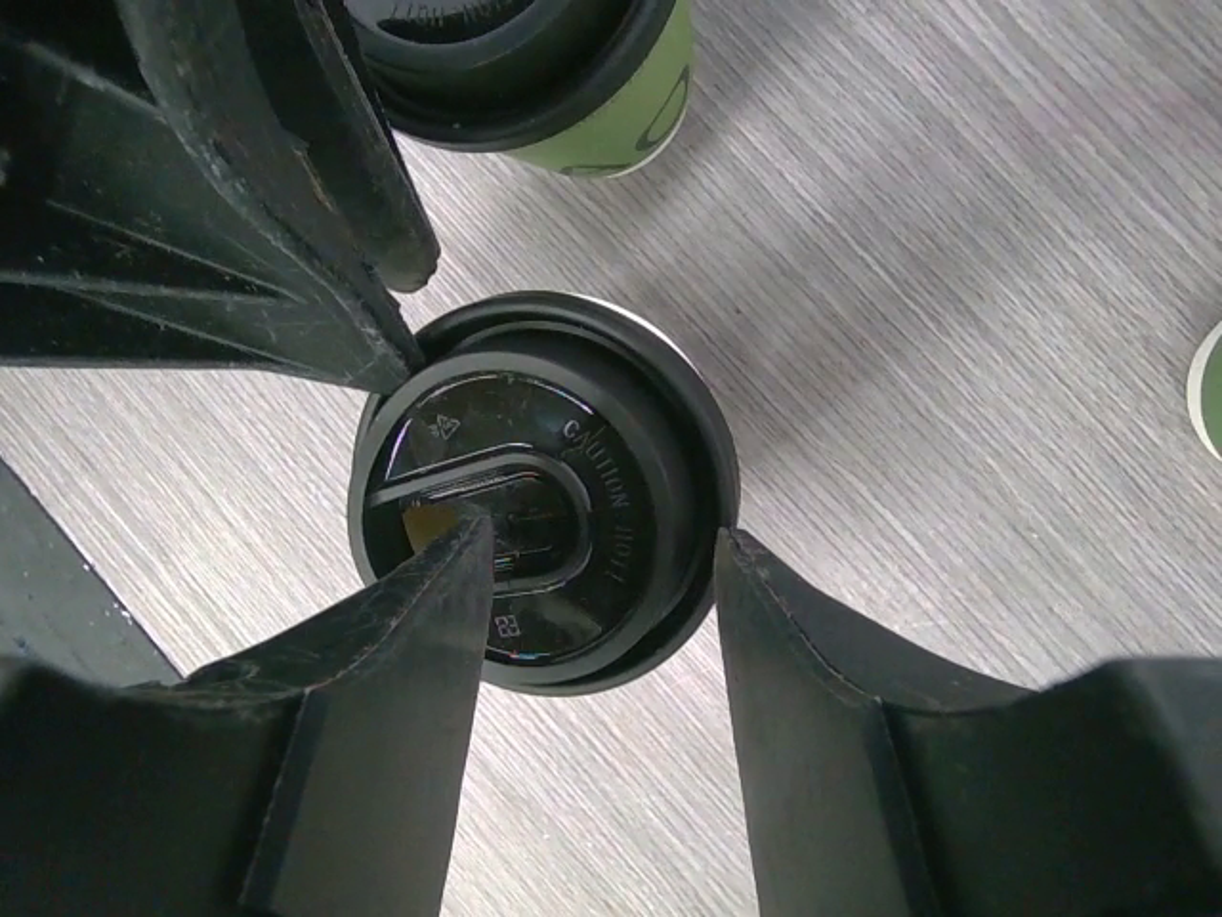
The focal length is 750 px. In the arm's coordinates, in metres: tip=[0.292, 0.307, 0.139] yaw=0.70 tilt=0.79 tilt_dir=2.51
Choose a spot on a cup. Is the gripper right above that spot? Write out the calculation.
Cup: pixel (569, 86)
Going straight down, the gripper lands at: (599, 548)
Offset right in the image ≈ -0.009 m
Offset up in the image ≈ 0.092 m
Image right, in the arm's axes = (cos(yaw), sin(yaw)) = (cos(0.70), sin(0.70)) = (0.765, 0.644)
Image up, in the arm's axes = (-sin(yaw), cos(yaw)) = (-0.644, 0.765)
Move = offset right × image right + offset up × image up = -0.009 × (0.765, 0.644) + 0.092 × (-0.644, 0.765) = (-0.066, 0.065) m
New position = tip + move = (0.292, 0.307) + (-0.066, 0.065) = (0.226, 0.372) m
Distance to move = √((-0.066)² + 0.065²) = 0.093 m
Lined up (within 0.02 m)? 0.093 ≥ 0.02, so no
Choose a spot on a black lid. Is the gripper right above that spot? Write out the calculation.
Black lid: pixel (455, 56)
Going straight down, the gripper lands at: (599, 548)
Offset right in the image ≈ -0.028 m
Offset up in the image ≈ 0.096 m
Image right, in the arm's axes = (cos(yaw), sin(yaw)) = (cos(0.70), sin(0.70)) = (0.765, 0.644)
Image up, in the arm's axes = (-sin(yaw), cos(yaw)) = (-0.644, 0.765)
Move = offset right × image right + offset up × image up = -0.028 × (0.765, 0.644) + 0.096 × (-0.644, 0.765) = (-0.083, 0.055) m
New position = tip + move = (0.292, 0.307) + (-0.083, 0.055) = (0.209, 0.362) m
Distance to move = √((-0.083)² + 0.055²) = 0.100 m
Lined up (within 0.02 m)? 0.100 ≥ 0.02, so no
